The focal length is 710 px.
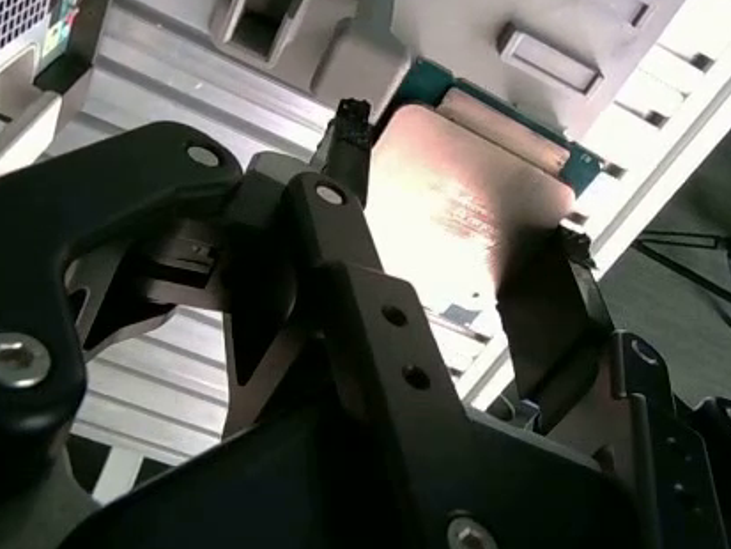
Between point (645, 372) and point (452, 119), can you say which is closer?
point (645, 372)

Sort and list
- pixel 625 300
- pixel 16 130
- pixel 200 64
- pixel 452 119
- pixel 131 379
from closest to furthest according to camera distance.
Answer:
pixel 452 119 → pixel 16 130 → pixel 200 64 → pixel 131 379 → pixel 625 300

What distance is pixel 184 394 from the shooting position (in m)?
0.57

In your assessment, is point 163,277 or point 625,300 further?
point 625,300

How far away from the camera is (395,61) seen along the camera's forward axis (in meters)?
0.24

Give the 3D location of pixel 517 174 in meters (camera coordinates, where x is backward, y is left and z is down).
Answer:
(-0.138, -0.030, -0.020)

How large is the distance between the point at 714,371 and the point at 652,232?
53.4 centimetres

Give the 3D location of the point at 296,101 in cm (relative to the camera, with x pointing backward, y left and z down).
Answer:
(-41.1, 4.0, -10.1)

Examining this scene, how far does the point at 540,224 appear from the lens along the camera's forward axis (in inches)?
5.69

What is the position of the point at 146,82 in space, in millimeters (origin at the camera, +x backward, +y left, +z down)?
(-409, 127, -112)

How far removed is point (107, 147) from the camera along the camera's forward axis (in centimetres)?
9.6

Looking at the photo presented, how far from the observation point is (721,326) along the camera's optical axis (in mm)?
1586

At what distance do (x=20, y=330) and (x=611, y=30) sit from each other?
365mm

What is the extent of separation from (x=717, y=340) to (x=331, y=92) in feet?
5.31

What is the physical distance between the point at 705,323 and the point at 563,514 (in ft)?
5.54

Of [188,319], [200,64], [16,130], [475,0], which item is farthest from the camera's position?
[188,319]

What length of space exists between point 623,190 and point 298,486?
0.41 m

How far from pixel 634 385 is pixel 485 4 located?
30.3 centimetres

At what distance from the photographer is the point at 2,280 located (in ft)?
0.23

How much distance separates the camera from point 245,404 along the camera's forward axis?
102 millimetres

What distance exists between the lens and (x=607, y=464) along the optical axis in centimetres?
9.3

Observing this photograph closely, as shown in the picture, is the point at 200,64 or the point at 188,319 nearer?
the point at 200,64

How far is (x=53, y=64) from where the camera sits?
1.208ft
